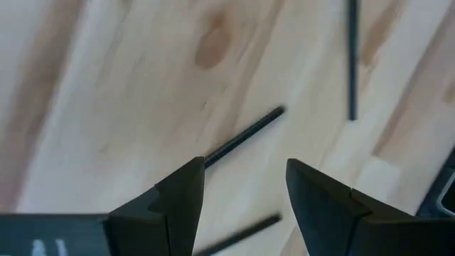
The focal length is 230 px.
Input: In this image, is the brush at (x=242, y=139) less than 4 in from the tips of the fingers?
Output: Yes.
